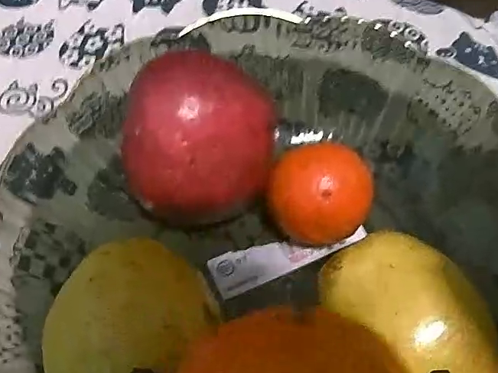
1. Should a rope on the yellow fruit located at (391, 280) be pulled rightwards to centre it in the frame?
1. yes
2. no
2
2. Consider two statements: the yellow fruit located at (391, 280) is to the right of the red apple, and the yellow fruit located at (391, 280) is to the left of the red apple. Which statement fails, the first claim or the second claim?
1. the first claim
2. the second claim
2
